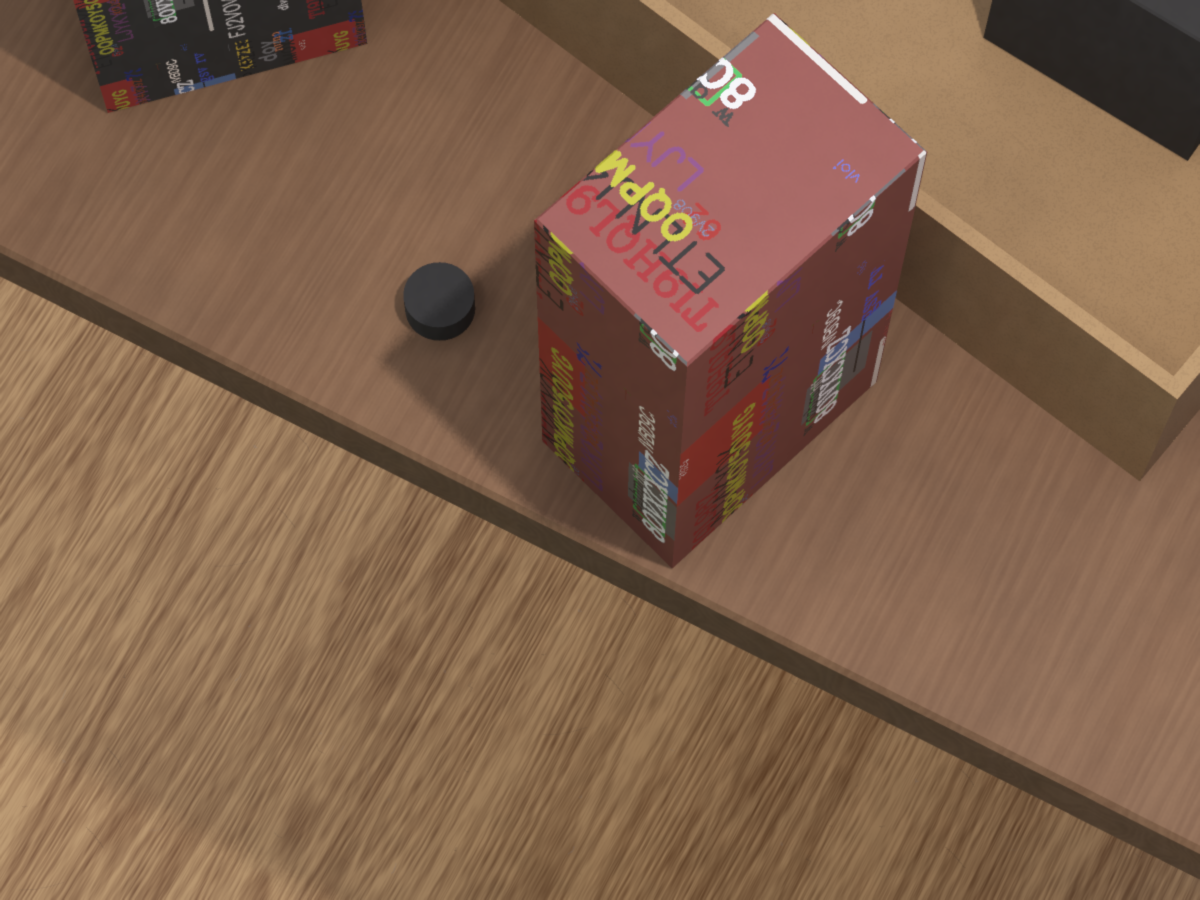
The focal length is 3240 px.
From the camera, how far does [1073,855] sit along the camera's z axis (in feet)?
5.998

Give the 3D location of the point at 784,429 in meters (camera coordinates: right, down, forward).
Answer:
(0.060, -0.007, 1.058)

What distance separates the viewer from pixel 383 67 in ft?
3.772

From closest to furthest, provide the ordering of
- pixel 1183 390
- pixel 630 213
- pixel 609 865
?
1. pixel 630 213
2. pixel 1183 390
3. pixel 609 865

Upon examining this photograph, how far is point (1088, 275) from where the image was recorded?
3.670 ft

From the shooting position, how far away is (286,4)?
1.110m

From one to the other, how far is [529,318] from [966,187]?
0.160 meters

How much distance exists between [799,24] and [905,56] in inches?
1.55

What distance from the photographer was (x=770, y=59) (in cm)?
95.1

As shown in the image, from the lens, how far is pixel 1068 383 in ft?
3.521

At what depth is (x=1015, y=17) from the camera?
1.125 meters

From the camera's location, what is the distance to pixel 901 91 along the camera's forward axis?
114.4 cm

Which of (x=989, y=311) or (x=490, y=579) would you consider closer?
(x=989, y=311)

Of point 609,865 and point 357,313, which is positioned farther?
point 609,865

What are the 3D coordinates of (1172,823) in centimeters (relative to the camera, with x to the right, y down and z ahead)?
(18.6, 12.1, 105.3)

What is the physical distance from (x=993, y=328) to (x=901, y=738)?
0.799 meters

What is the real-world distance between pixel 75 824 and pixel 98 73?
80.5 cm
